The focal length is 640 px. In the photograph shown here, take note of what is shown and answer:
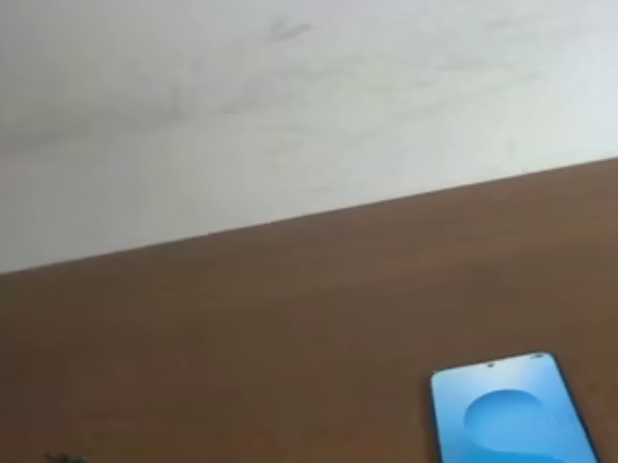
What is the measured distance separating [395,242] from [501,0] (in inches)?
8.97

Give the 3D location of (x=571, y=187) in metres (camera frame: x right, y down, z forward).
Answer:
(0.240, -0.041, 0.560)

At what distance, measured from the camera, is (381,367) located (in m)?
0.398

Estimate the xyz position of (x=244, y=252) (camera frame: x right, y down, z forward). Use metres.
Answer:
(-0.058, 0.020, 0.604)

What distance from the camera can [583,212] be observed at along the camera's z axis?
0.513 metres

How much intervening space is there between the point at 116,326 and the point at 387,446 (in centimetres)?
28.1

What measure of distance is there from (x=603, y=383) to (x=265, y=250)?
0.339m

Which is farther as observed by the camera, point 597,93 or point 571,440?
point 597,93

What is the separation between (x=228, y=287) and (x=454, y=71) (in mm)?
278

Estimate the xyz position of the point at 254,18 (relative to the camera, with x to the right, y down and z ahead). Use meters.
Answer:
(-0.045, -0.182, 0.572)

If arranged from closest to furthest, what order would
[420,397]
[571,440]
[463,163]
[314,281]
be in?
[571,440] < [420,397] < [314,281] < [463,163]

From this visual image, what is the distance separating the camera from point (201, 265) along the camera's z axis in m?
0.600

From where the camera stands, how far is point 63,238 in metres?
0.677

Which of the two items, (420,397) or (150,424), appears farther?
(150,424)

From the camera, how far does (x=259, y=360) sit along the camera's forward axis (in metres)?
0.440

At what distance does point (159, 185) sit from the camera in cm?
64.5

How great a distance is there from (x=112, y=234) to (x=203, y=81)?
0.608 ft

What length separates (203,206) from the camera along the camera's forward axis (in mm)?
652

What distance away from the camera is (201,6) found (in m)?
0.572

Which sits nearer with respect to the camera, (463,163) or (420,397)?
(420,397)

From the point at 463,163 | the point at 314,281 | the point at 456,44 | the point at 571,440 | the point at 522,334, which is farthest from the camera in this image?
the point at 463,163

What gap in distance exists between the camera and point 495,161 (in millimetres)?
610

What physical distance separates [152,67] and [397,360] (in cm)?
35.6
